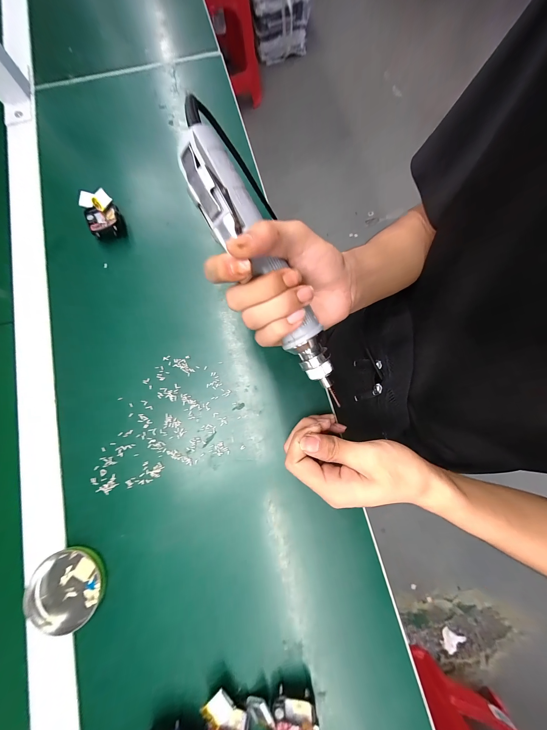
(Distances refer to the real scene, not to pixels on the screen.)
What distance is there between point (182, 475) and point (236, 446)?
63 mm

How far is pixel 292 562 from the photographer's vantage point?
9.17 inches

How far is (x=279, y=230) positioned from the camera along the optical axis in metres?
0.148

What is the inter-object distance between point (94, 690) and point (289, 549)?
8.03 inches

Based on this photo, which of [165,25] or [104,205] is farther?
[165,25]

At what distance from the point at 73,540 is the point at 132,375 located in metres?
0.170

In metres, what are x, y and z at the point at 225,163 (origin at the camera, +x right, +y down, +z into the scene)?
(-0.032, -0.134, 0.157)

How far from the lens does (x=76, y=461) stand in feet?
0.827

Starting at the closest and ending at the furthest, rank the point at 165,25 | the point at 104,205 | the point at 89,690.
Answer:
the point at 89,690
the point at 104,205
the point at 165,25

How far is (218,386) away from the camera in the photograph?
0.269 metres

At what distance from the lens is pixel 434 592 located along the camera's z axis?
832 mm

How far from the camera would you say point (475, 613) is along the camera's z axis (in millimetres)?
809

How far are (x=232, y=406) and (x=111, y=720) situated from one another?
284mm

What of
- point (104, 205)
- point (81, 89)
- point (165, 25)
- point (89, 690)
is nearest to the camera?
point (89, 690)

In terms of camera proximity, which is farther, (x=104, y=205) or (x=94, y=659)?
(x=104, y=205)

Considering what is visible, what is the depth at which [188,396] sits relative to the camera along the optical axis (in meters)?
0.266

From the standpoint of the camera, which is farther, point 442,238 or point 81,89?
point 81,89

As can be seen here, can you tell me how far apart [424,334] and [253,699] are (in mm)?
411

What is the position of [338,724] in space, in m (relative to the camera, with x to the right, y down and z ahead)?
(0.057, 0.315, 0.207)

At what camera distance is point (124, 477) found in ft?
0.814

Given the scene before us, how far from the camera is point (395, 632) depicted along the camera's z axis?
0.222 metres

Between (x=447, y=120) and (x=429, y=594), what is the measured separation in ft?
4.143

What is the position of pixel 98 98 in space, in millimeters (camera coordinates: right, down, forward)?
(-281, -428, 380)
